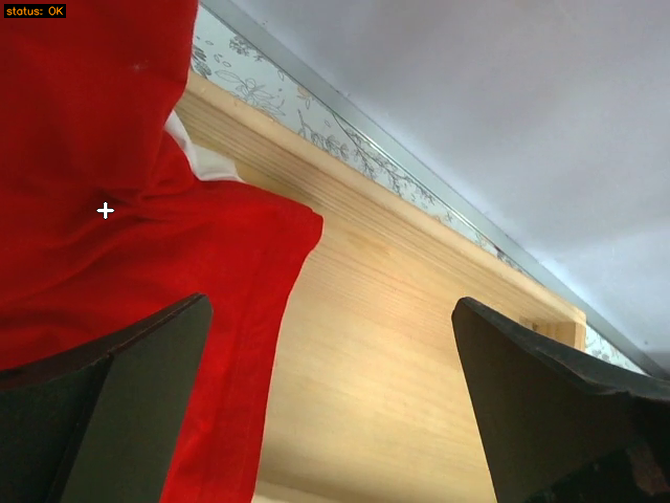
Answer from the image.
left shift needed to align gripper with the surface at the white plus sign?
Yes.
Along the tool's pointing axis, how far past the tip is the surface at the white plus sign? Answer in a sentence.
The fingertips would come level with the surface at the white plus sign after a forward move of 8 centimetres.
